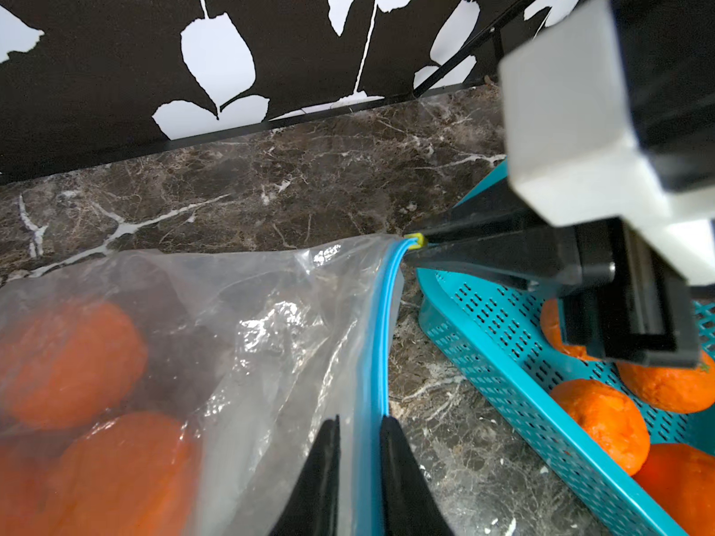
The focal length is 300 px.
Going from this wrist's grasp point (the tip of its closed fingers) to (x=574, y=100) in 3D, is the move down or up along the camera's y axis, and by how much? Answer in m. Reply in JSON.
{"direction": "up", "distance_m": 0.075}

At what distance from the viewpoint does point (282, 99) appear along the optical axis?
41.0 centimetres

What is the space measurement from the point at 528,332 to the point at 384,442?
0.304 metres

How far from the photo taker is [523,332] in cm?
32.9

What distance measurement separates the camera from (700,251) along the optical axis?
0.081 meters

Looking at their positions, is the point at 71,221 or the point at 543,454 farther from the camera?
the point at 71,221

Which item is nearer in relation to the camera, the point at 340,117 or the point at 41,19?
the point at 41,19

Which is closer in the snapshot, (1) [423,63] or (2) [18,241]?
(2) [18,241]

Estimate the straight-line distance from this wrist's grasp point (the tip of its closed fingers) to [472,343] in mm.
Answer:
125

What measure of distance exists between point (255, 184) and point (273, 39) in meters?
0.160

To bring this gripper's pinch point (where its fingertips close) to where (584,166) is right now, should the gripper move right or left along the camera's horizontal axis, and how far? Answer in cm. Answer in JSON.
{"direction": "right", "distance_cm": 4.0}

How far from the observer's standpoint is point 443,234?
0.153 m

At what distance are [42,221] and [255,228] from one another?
0.620 feet

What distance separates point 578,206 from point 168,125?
43.0 cm

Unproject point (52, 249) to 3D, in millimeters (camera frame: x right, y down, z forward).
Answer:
(-274, -16, 267)

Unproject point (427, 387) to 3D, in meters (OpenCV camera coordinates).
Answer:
(0.065, 0.104, 0.284)

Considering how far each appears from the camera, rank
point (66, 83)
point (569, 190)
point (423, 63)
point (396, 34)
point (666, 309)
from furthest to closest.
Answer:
point (423, 63), point (396, 34), point (66, 83), point (666, 309), point (569, 190)

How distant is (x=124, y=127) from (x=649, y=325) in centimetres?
46.1

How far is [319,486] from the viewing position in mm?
68

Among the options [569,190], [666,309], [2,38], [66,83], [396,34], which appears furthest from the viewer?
[396,34]

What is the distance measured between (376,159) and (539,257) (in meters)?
0.320

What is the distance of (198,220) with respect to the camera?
30.9 cm

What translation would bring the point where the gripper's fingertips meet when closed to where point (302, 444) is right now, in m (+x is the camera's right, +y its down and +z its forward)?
(-0.037, 0.065, 0.113)

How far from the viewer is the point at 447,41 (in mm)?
470

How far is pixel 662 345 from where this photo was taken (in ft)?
0.321

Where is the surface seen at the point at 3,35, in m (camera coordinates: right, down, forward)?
(-0.286, -0.176, 0.235)

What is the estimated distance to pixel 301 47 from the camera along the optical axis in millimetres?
367
